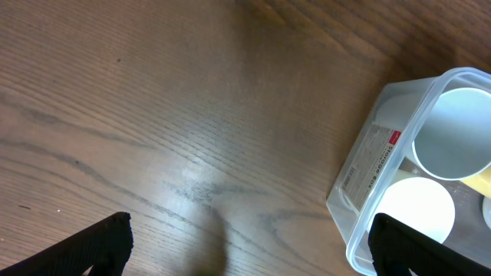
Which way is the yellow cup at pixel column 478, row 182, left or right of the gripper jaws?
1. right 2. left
1. right
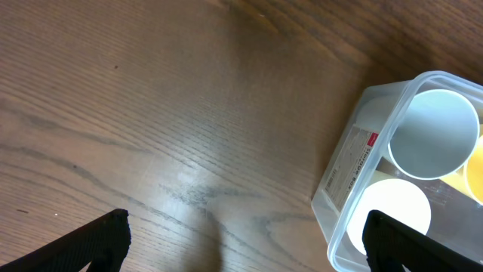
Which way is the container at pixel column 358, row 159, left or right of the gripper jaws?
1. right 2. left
1. right
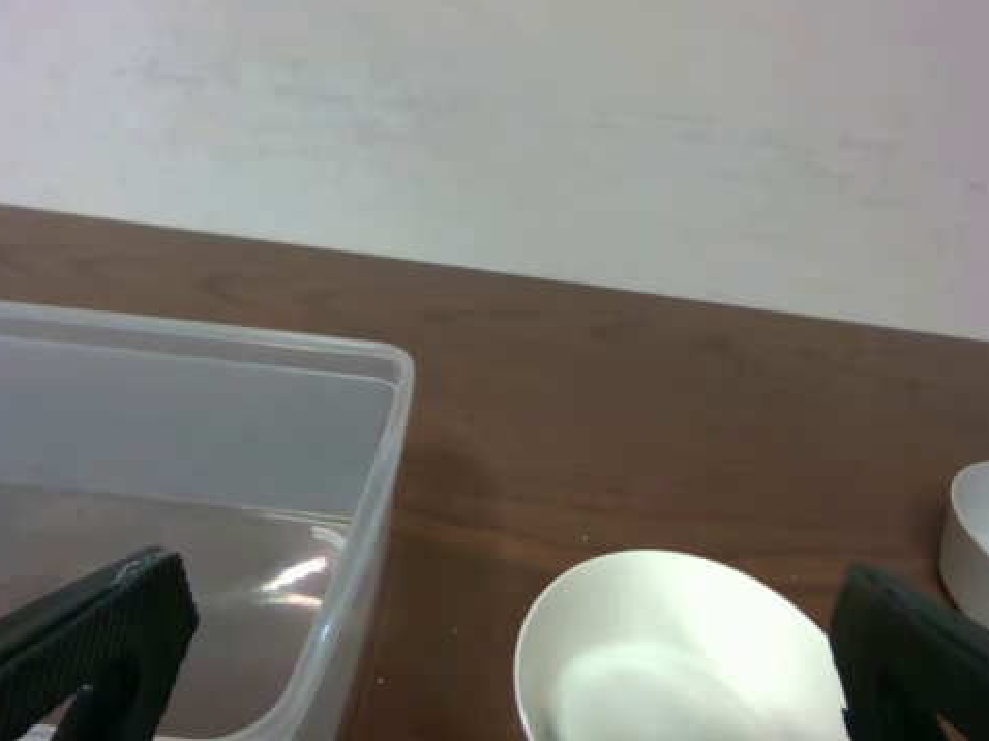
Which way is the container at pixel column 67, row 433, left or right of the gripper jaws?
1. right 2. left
2. left
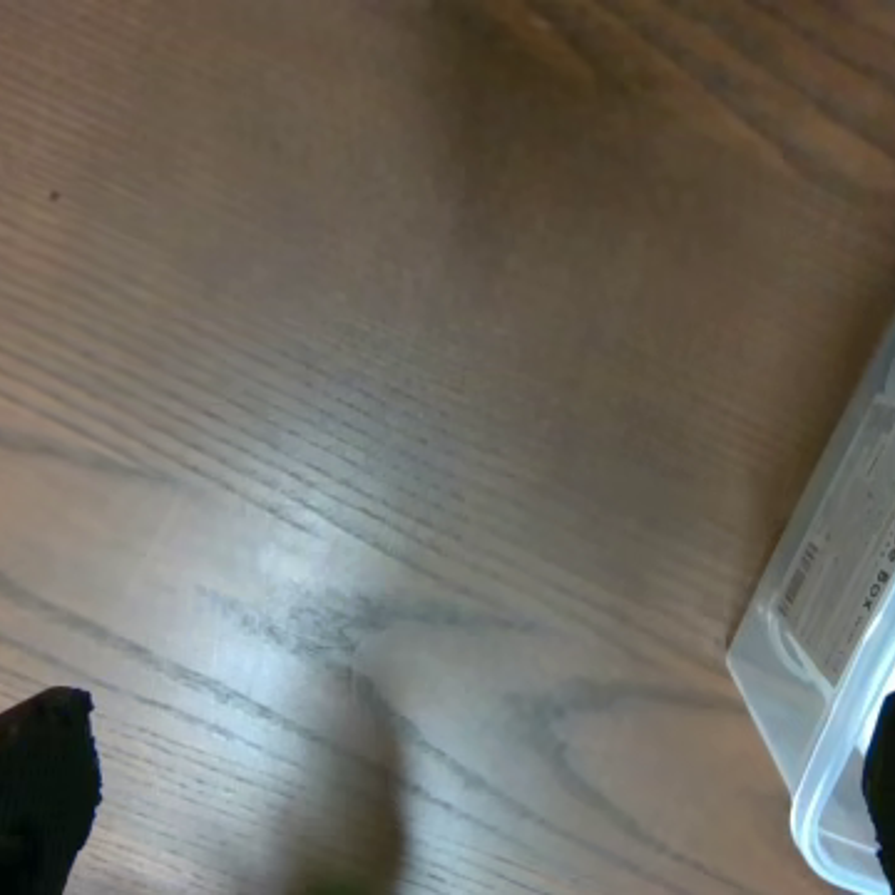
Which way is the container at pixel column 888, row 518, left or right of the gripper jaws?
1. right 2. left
1. right
